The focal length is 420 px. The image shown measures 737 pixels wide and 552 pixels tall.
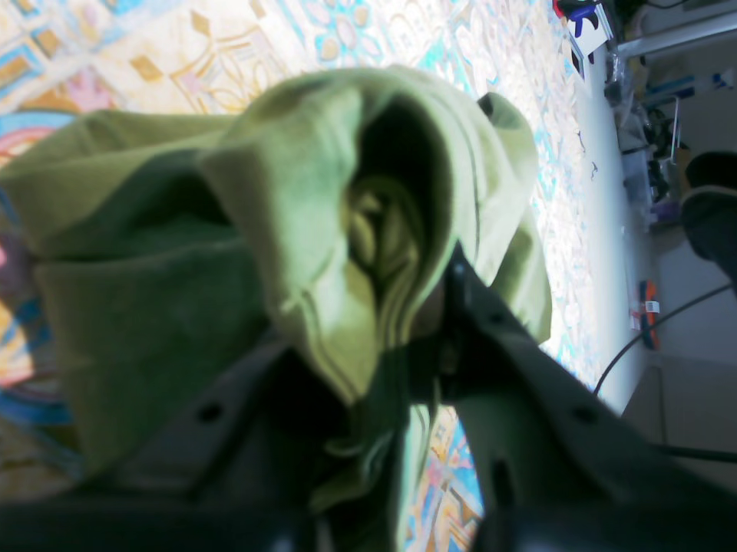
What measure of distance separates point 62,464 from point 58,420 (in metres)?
0.012

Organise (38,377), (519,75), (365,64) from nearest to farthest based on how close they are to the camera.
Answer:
(38,377) → (365,64) → (519,75)

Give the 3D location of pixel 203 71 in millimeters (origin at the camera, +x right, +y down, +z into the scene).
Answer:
(-61, -76, 163)

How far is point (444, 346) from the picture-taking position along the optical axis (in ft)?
0.310

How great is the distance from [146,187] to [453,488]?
0.814 ft

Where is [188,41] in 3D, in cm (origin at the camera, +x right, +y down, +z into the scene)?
(-6.5, -8.6, 15.9)

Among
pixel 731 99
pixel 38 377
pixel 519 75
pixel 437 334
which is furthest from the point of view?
pixel 731 99

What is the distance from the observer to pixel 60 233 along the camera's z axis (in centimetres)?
11.0

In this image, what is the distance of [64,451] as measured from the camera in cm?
11.6

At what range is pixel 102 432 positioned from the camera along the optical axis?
0.377 feet

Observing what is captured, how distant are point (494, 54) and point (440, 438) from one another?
35.9cm

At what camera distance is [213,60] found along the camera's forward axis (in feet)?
0.546

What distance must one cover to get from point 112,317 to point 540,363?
105mm

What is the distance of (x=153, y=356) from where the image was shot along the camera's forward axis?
4.61 inches

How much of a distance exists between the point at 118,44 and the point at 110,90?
16 millimetres

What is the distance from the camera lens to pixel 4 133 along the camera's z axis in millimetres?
118

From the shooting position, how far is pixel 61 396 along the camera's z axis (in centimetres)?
11.5

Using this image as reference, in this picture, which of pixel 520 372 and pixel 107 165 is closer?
pixel 520 372

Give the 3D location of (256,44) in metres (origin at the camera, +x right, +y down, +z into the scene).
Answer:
(-0.047, -0.098, 0.182)

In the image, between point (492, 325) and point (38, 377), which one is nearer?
point (492, 325)

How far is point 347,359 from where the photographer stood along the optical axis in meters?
0.085

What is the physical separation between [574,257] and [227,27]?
22.67 inches

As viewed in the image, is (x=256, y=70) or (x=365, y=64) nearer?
(x=256, y=70)
